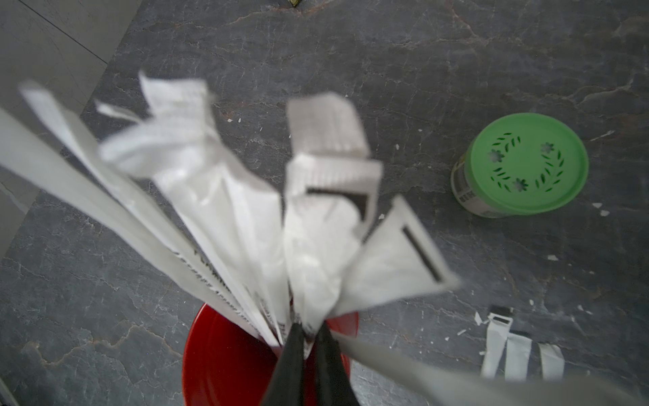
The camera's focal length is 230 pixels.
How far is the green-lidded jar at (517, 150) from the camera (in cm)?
15.6
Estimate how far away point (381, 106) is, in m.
0.243
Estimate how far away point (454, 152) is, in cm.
21.8
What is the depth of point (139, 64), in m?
0.349
